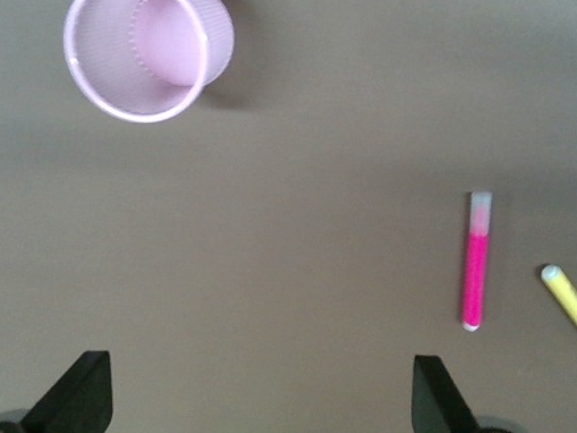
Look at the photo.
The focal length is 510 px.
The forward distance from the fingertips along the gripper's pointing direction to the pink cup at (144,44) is 25.0 centimetres.
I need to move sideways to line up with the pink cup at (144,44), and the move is 10.7 centimetres left.
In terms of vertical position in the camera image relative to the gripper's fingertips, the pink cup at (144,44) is further up.
